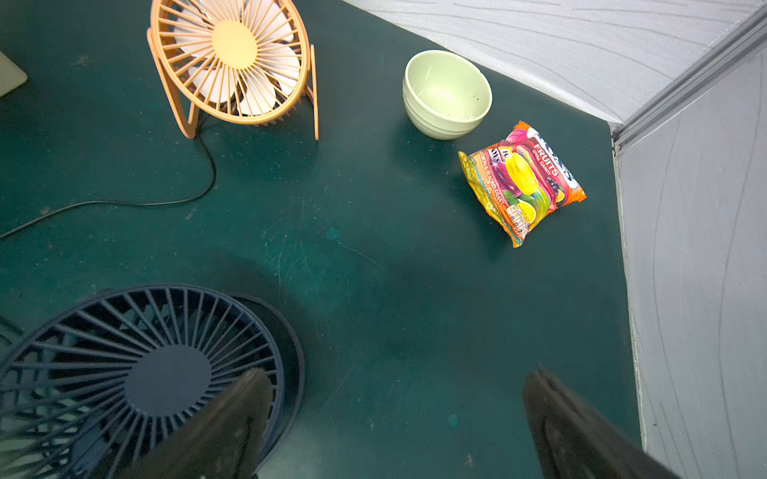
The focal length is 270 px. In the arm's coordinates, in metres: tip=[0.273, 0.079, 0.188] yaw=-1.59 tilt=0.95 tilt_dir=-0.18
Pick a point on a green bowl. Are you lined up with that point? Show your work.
Green bowl: pixel (446, 87)
Spot straight below the gripper: (350, 381)
Error right in the picture ≈ 0.106 m
Error up in the picture ≈ 0.358 m
Picture right, in the arm's axes = (cos(yaw), sin(yaw)) = (cos(-1.59), sin(-1.59)) = (-0.019, -1.000)
Picture up, in the arm's axes = (-sin(yaw), cos(yaw)) = (1.000, -0.019)
Move = error right · picture right + error up · picture up = 0.106 · (-0.019, -1.000) + 0.358 · (1.000, -0.019) = (0.356, -0.113) m
Goal = tip + move = (0.273, 0.079) + (0.356, -0.113) = (0.629, -0.034) m
Length of the move = √(0.356² + (-0.113)²) = 0.374 m
Lined up (within 0.02 m)? 0.374 ≥ 0.02, so no
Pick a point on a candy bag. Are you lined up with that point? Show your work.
Candy bag: pixel (523, 183)
Spot straight below the gripper: (350, 381)
Error right in the picture ≈ 0.193 m
Error up in the picture ≈ 0.207 m
Picture right, in the arm's axes = (cos(yaw), sin(yaw)) = (cos(-1.59), sin(-1.59)) = (-0.019, -1.000)
Picture up, in the arm's axes = (-sin(yaw), cos(yaw)) = (1.000, -0.019)
Move = error right · picture right + error up · picture up = 0.193 · (-0.019, -1.000) + 0.207 · (1.000, -0.019) = (0.203, -0.197) m
Goal = tip + move = (0.273, 0.079) + (0.203, -0.197) = (0.476, -0.118) m
Length of the move = √(0.203² + (-0.197)²) = 0.283 m
Lined up (within 0.02 m)? 0.283 ≥ 0.02, so no
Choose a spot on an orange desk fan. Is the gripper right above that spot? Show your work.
Orange desk fan: pixel (233, 54)
Spot straight below the gripper: (350, 381)
Error right in the picture ≈ -0.143 m
Error up in the picture ≈ 0.264 m
Picture right, in the arm's axes = (cos(yaw), sin(yaw)) = (cos(-1.59), sin(-1.59)) = (-0.019, -1.000)
Picture up, in the arm's axes = (-sin(yaw), cos(yaw)) = (1.000, -0.019)
Move = error right · picture right + error up · picture up = -0.143 · (-0.019, -1.000) + 0.264 · (1.000, -0.019) = (0.267, 0.138) m
Goal = tip + move = (0.273, 0.079) + (0.267, 0.138) = (0.540, 0.217) m
Length of the move = √(0.267² + 0.138²) = 0.301 m
Lined up (within 0.02 m)? 0.301 ≥ 0.02, so no
